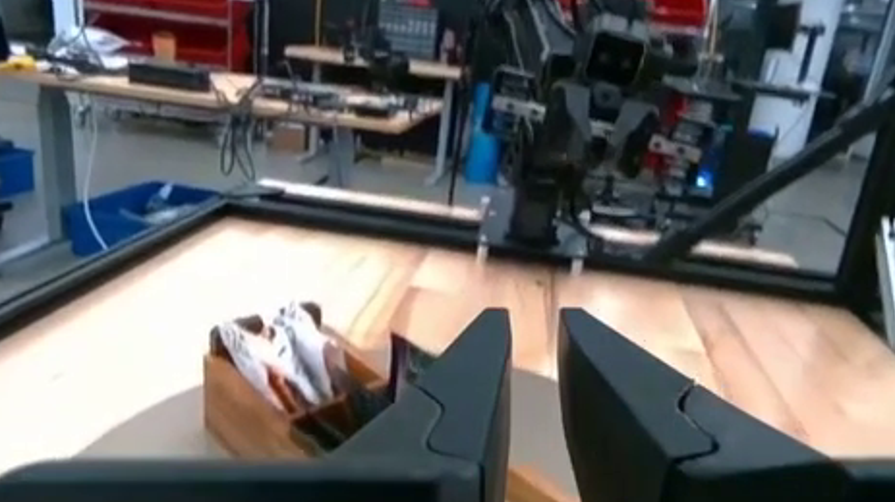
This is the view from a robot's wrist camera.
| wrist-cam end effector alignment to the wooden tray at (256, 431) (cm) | left by 13 and down by 15 |
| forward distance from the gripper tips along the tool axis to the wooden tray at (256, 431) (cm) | 17 |
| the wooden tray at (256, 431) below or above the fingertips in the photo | below |
